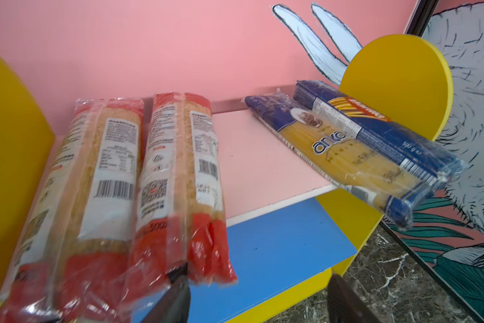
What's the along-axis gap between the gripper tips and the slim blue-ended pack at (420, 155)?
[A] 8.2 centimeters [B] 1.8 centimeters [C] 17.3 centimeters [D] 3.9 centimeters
C
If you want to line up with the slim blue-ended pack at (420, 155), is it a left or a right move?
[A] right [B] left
A
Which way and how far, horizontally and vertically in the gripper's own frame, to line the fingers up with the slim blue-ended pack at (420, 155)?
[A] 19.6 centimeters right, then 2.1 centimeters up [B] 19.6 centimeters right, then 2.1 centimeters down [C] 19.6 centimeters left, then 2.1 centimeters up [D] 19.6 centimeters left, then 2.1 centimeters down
B
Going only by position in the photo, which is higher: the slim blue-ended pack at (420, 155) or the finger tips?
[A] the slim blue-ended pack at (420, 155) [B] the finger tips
A
